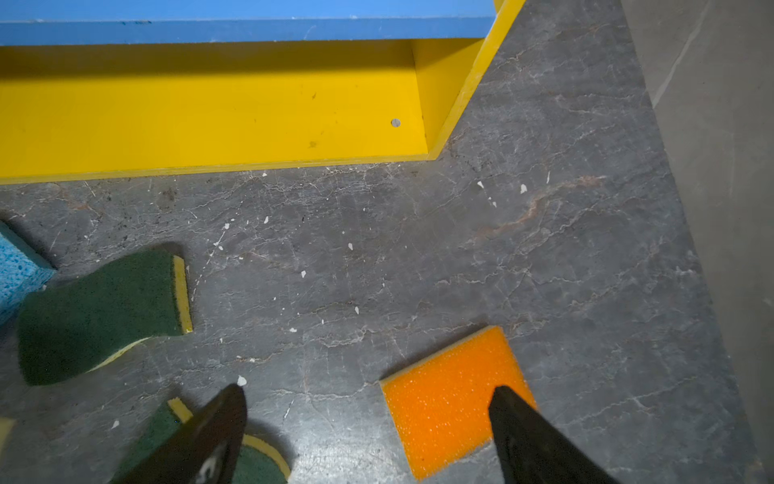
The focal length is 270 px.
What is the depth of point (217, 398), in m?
0.083
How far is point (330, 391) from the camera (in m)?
0.234
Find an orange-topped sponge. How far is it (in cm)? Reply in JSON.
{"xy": [436, 394], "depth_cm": 22.2}
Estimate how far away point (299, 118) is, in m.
0.277
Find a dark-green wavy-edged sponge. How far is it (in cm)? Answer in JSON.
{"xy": [82, 321], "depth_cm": 20.8}
